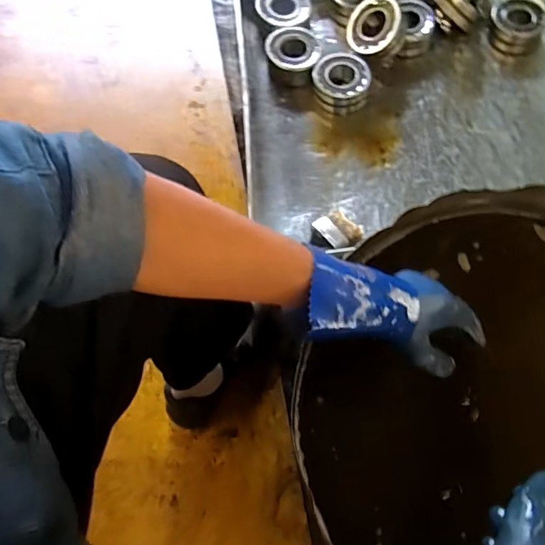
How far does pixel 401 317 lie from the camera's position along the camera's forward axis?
435 mm

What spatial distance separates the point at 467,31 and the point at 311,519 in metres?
1.11

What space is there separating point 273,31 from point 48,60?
0.70 m

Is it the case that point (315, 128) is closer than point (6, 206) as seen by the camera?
No

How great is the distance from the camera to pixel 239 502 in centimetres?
80.0

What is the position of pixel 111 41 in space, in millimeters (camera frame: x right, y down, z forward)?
(-425, -615, 1432)

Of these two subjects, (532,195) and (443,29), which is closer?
(532,195)

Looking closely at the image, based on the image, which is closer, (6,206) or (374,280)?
(6,206)

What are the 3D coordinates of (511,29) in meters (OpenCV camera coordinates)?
(0.540, -0.536, 1.057)

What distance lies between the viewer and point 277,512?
78.7cm

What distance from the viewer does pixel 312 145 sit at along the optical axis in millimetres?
1002

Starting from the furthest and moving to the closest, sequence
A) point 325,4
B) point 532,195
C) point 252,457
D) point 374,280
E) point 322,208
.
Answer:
point 325,4 > point 322,208 > point 252,457 > point 532,195 > point 374,280

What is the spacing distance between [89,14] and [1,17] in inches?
9.15

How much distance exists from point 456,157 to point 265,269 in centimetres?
70.9

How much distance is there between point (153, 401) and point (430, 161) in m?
0.73

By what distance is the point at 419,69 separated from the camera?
1.08m

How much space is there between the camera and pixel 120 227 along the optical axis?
33.8 cm

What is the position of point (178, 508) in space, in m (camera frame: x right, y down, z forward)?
(-0.167, 0.426, 0.810)

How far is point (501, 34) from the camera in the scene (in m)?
1.07

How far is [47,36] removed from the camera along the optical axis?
1445 millimetres

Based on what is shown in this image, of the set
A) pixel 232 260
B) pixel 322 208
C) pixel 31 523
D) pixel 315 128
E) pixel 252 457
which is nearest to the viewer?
pixel 31 523

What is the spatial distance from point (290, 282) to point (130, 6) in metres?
1.34

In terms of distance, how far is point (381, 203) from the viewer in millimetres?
912
